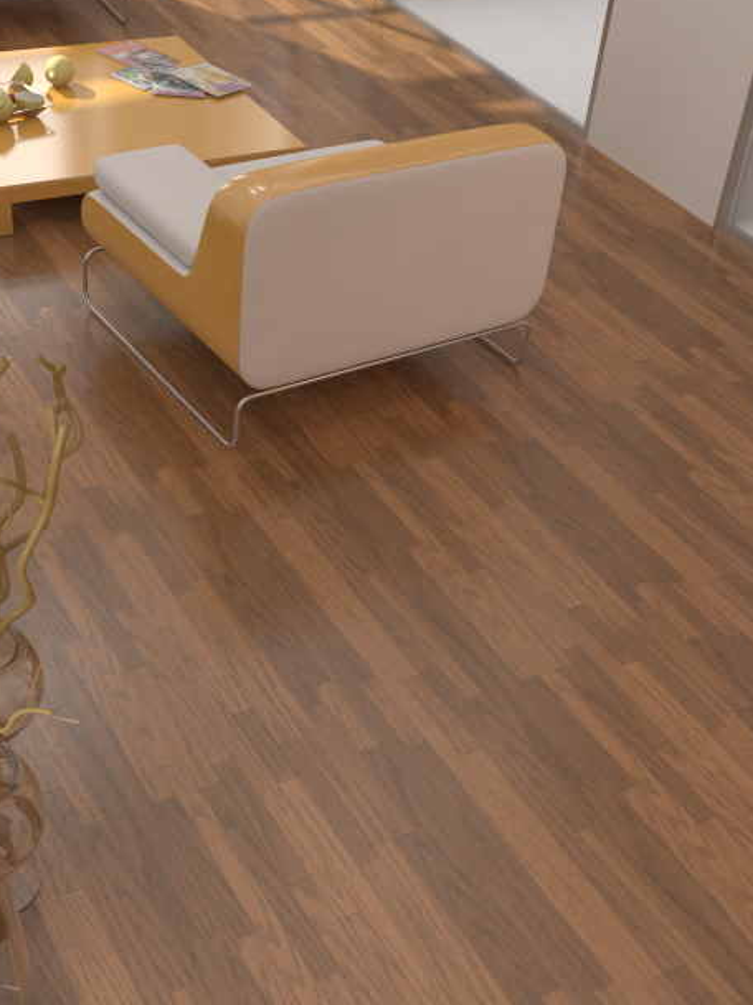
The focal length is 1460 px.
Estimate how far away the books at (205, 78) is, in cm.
489.1
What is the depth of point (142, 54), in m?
5.015
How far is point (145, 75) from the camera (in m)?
4.897
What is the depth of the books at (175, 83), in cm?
486.0
